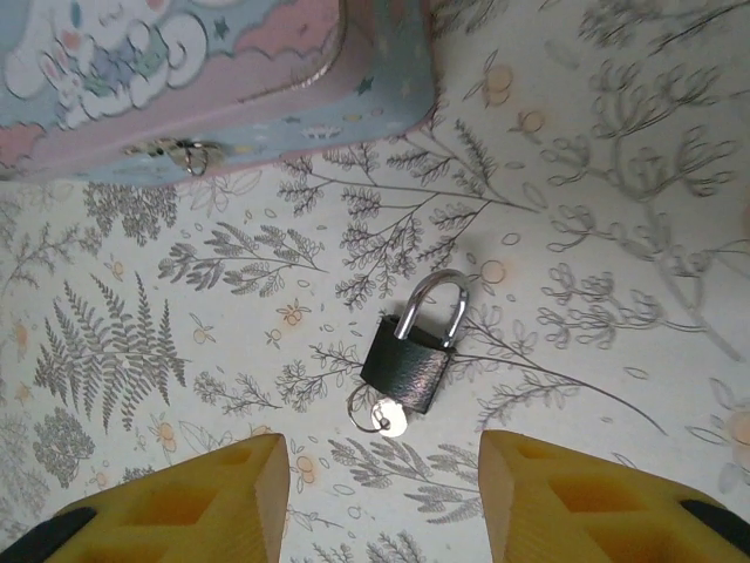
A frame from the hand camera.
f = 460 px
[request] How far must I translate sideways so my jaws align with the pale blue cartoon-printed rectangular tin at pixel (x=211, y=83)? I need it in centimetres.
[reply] 4.8 to the left
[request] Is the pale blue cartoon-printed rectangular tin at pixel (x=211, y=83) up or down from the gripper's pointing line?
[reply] up
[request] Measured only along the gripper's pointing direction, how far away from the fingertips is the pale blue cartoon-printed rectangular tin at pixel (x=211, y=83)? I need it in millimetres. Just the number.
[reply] 70
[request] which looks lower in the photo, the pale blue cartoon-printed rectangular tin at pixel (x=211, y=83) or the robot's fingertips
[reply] the robot's fingertips
